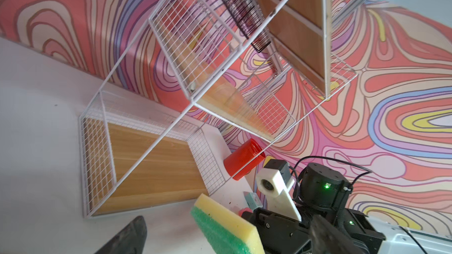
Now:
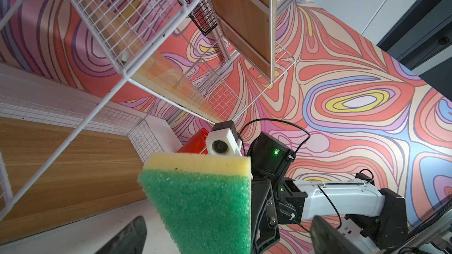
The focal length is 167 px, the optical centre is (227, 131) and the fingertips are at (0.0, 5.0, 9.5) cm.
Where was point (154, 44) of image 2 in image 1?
[216, 77]
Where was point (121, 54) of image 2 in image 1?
[190, 84]
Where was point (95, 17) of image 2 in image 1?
[174, 55]
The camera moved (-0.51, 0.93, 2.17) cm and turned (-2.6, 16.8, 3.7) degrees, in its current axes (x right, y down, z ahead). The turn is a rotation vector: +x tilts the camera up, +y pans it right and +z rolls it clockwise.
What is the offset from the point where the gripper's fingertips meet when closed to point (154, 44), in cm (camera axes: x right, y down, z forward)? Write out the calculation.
In image 1: (216, 77)
Lens distortion: small
With the camera's turn undone = (216, 77) rotated by (2.6, -16.8, -3.7) degrees = (160, 67)
Disparity in y = 67 − 44 = 23 px
Pixels from centre = 67 − 131 = -64 px
Depth = (focal length × move down − pixels from centre × move ahead) ÷ disparity = (167 × 0.93 − (-64) × 2.17) ÷ 23 = (155.31 − (-138.88)) ÷ 23 = 294.19 ÷ 23 = 12.8 cm
Right of the camera ≈ -5.5 cm
Down from the camera ≈ -6.2 cm
From the fingertips = (right, down, depth) − fingertips = (-5.5, -6.2, 12.8) − (0.0, 5.0, 9.5) = (-5.5, -11.2, 3.3) cm
Would closing now pinch that exact spot? no
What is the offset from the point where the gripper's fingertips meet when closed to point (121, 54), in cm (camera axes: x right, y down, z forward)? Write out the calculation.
In image 1: (190, 84)
Lens distortion: small
With the camera's turn undone = (190, 84) rotated by (2.6, -16.8, -3.7) degrees = (128, 74)
Disparity in y = 74 − 54 = 20 px
Pixels from centre = 74 − 131 = -57 px
Depth = (focal length × move down − pixels from centre × move ahead) ÷ disparity = (167 × 0.93 − (-57) × 2.17) ÷ 20 = (155.31 − (-123.69)) ÷ 20 = 279 ÷ 20 = 13.9 cm
Right of the camera ≈ -8.8 cm
Down from the camera ≈ -6.0 cm
From the fingertips = (right, down, depth) − fingertips = (-8.8, -6.0, 13.9) − (0.0, 5.0, 9.5) = (-8.8, -11.0, 4.4) cm
Would closing now pinch that exact spot? no
